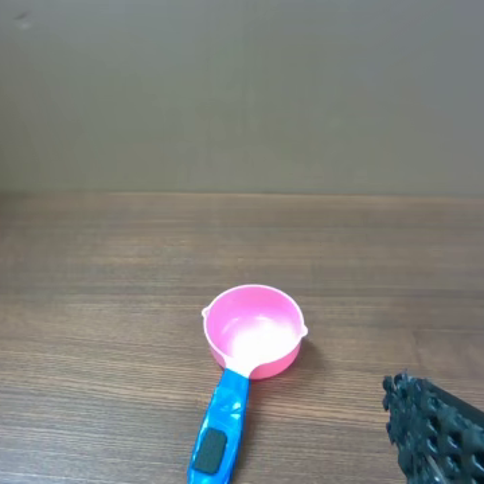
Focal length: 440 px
**What side-to-side motion aligns the claw with the pink scoop?**
right: 0.049 m

**How much more must the gripper move forward for its fingers to be level with the pink scoop?**
0.213 m

